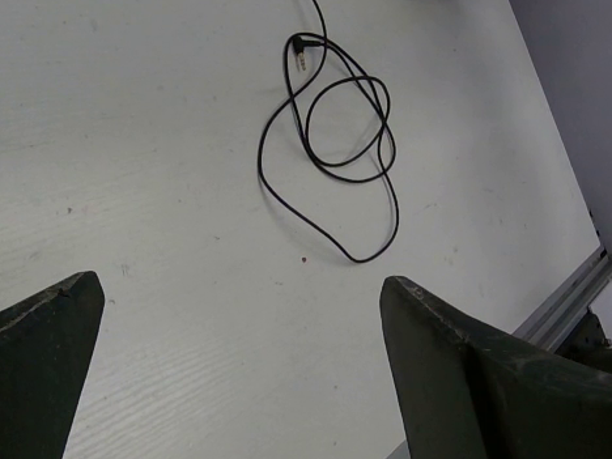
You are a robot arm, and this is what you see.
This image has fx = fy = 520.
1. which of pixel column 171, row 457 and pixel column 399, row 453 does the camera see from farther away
Pixel column 399, row 453
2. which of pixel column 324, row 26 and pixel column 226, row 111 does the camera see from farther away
Pixel column 324, row 26
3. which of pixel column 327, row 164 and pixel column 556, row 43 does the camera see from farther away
Pixel column 556, row 43
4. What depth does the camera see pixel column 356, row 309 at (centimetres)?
About 40.3cm
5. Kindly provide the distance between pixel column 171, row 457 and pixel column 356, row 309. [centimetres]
About 17.9cm
